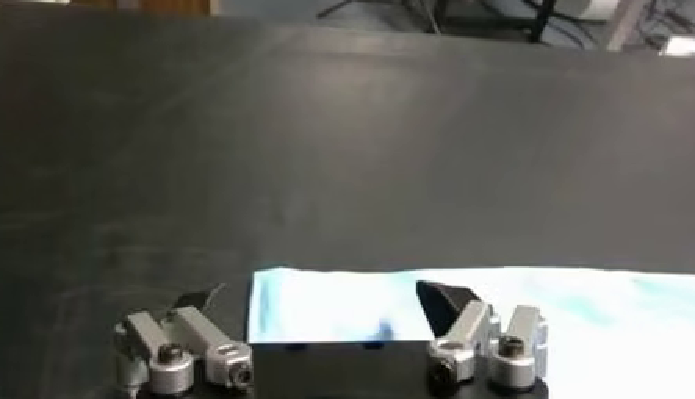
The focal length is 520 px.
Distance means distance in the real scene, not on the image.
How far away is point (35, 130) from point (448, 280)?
250 millimetres

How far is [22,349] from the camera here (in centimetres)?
19.8

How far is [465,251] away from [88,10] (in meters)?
0.35

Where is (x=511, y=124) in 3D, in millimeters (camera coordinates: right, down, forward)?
(117, -55, 379)

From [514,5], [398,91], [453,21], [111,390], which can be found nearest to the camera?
[111,390]

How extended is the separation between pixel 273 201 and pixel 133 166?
0.08 metres

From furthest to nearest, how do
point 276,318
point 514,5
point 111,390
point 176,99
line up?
1. point 514,5
2. point 176,99
3. point 276,318
4. point 111,390

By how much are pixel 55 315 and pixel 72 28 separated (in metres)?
0.26

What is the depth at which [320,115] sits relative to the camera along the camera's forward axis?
348mm

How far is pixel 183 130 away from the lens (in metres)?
0.31

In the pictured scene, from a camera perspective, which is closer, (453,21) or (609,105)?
(609,105)

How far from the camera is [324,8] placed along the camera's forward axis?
2355 mm

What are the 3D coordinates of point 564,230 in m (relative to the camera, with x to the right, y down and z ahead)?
(0.125, 0.018, 0.309)

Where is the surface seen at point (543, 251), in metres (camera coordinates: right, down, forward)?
(0.108, 0.028, 0.295)

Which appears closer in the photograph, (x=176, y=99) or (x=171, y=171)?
(x=171, y=171)

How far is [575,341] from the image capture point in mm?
255

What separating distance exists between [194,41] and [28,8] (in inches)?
5.51

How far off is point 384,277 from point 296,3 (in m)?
2.33

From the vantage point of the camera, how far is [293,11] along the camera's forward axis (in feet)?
7.52

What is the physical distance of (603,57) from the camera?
0.48m

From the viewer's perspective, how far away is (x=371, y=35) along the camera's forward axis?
442 mm

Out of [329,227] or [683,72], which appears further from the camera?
[683,72]

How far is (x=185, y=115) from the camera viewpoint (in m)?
0.32
